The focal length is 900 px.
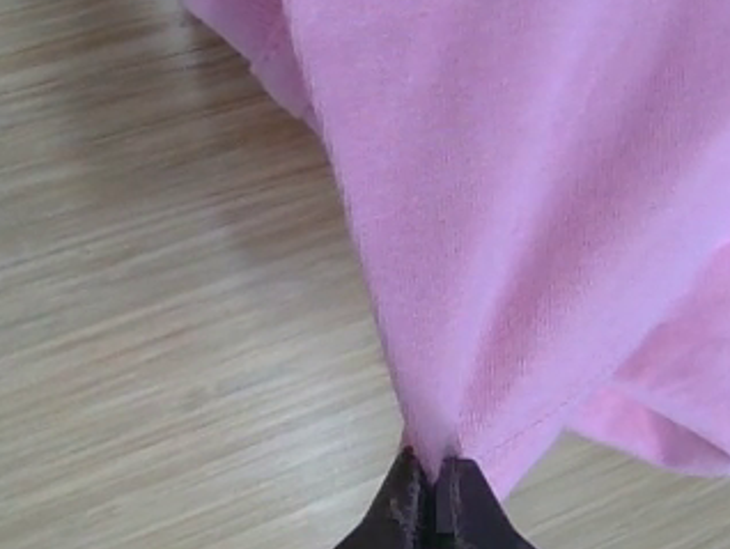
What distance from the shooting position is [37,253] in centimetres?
16.4

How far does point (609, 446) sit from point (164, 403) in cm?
13.9

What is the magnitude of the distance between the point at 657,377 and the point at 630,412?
20 mm

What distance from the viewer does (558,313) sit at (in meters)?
0.178

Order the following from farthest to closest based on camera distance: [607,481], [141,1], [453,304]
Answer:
[607,481], [453,304], [141,1]

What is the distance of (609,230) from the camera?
178mm

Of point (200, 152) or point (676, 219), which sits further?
point (676, 219)

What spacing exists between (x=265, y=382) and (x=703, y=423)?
116 mm

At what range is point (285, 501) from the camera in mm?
224

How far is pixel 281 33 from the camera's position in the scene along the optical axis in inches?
5.99

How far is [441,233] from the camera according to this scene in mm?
164

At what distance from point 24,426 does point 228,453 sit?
45mm

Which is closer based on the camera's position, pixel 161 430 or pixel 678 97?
pixel 678 97

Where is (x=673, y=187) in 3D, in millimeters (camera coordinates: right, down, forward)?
(63, -18, 180)

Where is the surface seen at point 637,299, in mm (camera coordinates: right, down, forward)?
(59, 5, 192)

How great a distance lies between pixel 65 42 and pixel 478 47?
0.216ft

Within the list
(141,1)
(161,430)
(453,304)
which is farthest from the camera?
(161,430)

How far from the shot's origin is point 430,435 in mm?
143

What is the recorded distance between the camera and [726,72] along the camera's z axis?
0.174 metres

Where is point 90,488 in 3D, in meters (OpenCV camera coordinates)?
(-0.059, 0.046, 0.198)

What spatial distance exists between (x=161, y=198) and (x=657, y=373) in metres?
0.128

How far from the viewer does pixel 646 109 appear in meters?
0.174

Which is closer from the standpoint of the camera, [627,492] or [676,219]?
[676,219]
